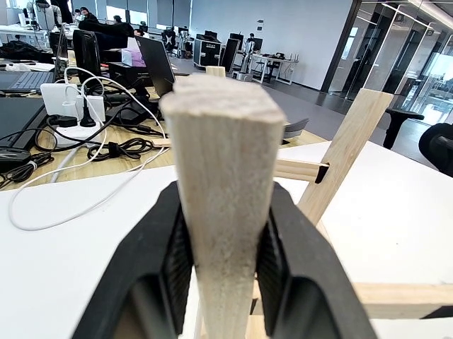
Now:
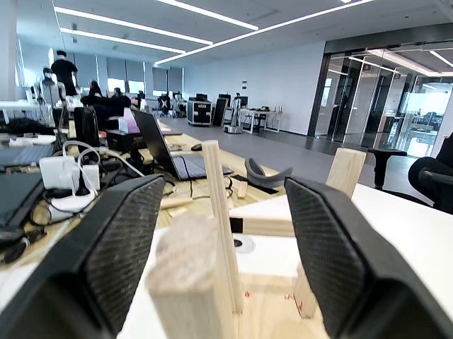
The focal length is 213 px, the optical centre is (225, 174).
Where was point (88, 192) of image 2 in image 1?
[93, 123]
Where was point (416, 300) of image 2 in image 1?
on the gripper
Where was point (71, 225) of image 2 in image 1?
[78, 153]
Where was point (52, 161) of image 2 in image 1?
[54, 87]
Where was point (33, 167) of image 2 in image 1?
[33, 94]
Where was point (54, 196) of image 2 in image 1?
[59, 124]
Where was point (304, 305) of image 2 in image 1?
hidden
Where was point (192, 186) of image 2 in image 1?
hidden
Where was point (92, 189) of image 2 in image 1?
[97, 120]
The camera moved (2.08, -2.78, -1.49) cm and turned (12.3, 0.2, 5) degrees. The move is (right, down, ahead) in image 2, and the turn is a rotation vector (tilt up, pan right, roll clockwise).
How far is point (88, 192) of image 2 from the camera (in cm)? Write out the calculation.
Match in image 1: (93, 123)
Lens distortion: small
Without the rotation = (93, 123) rotated by (-12.3, -0.2, -5) degrees = (93, 181)
Shift in y = 181 - 192 = -11 px
Pixels from centre = 181 - 174 = 7 px
Depth = (focal length * move down - pixels from centre * move ahead) / shift = (213 * (-2.78) - 7 * (-1.49)) / (-11) = (-592.14 - (-10.43)) / (-11) = -581.71 / (-11) = 52.9 cm
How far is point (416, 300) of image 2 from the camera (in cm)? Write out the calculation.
Match in image 1: it moves with the camera, so can't triangulate
Depth ~ 4.3 cm
